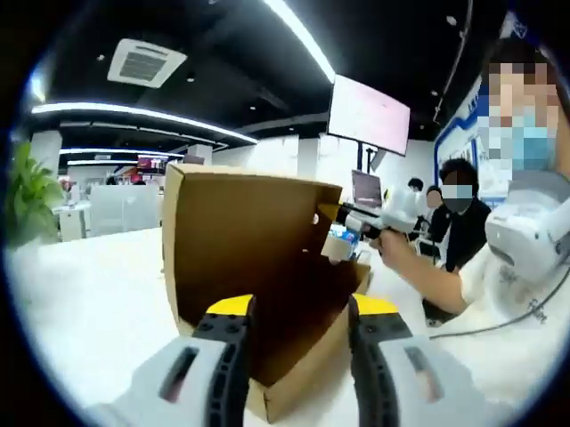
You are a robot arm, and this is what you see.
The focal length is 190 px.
### Estimate, in the real 3D scene, the distance from the spot at pixel 338,206 to the spot at pixel 365,178. (in m)
0.78

### please estimate depth for the spot at pixel 238,161
(in m)
5.46

### What's the depth of the spot at pixel 374,333 in this frame in m?
0.06

